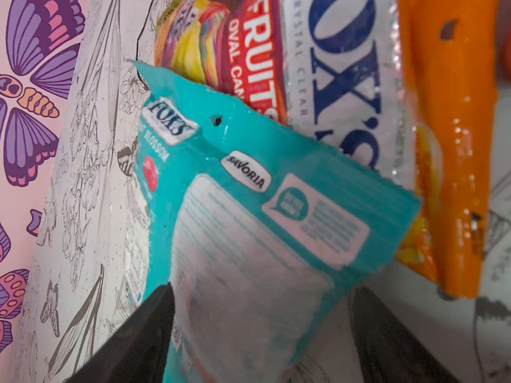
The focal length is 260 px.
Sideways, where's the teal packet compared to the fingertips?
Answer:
Right by 0.5 centimeters
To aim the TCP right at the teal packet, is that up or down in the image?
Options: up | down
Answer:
up
